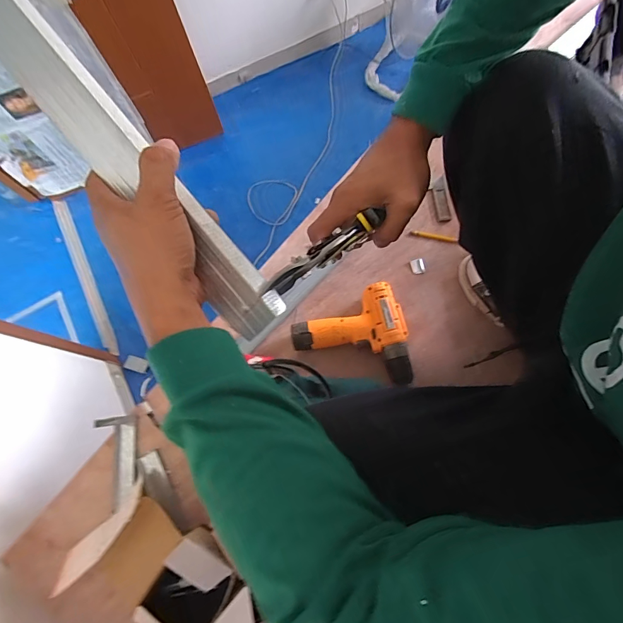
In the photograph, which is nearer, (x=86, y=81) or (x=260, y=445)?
(x=260, y=445)

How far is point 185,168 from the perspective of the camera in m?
1.52

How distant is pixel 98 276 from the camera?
159.7 centimetres

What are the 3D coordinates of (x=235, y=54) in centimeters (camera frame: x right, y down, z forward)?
(-31.1, -106.0, 158.6)

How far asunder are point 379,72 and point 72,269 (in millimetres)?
1531

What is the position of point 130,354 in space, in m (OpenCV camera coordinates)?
(-0.681, 0.165, 1.420)

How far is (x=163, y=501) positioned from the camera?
2.068 feet

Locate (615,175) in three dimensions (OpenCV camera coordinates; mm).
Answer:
(285, -126, 341)

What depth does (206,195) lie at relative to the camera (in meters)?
1.53

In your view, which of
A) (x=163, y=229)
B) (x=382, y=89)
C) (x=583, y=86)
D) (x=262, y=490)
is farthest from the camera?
(x=382, y=89)

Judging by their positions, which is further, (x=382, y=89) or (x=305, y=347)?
(x=382, y=89)

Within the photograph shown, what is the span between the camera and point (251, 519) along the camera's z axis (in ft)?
0.69

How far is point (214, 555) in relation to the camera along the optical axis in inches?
20.54

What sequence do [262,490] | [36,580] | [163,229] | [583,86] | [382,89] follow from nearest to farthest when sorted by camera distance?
[262,490] → [163,229] → [583,86] → [36,580] → [382,89]

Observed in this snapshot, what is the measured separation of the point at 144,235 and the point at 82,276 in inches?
59.15

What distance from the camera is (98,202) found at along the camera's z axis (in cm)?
31.7

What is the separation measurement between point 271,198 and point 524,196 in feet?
4.30

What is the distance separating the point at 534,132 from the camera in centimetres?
35.3

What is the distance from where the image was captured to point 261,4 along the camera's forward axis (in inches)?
57.75

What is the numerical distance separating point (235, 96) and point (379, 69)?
25.03 inches

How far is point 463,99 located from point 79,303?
5.148 ft

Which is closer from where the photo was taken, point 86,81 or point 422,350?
point 86,81

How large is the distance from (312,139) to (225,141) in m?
0.37
